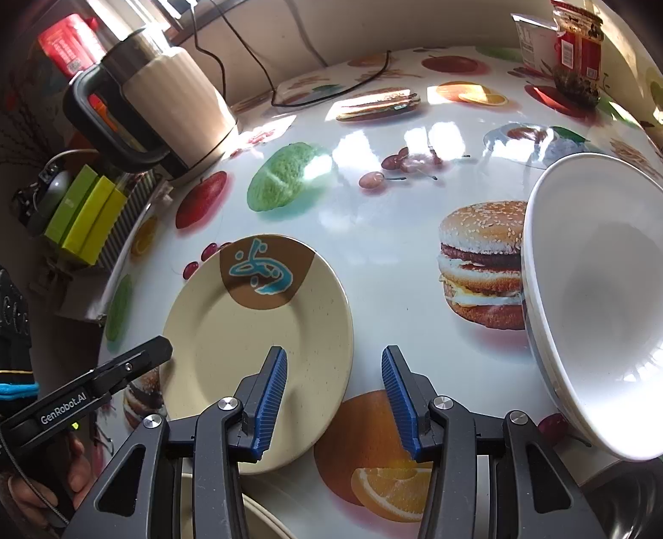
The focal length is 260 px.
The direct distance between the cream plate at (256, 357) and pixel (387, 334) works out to 3.0 in.
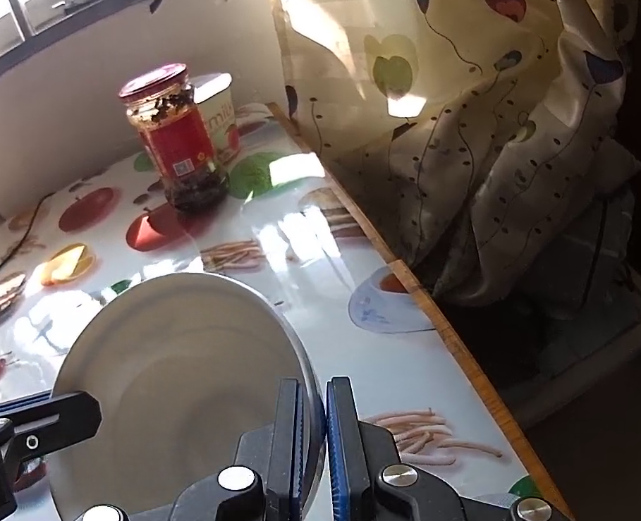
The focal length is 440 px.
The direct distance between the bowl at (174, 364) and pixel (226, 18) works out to 20.8 in.
